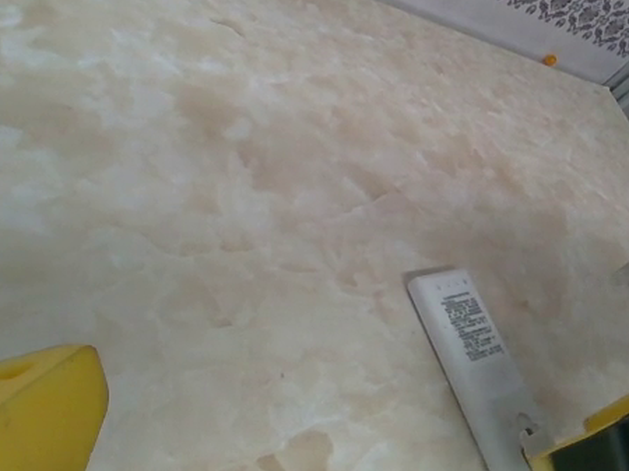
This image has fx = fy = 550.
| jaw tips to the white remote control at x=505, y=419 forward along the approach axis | 15.3 cm |
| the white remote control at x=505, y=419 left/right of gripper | right |
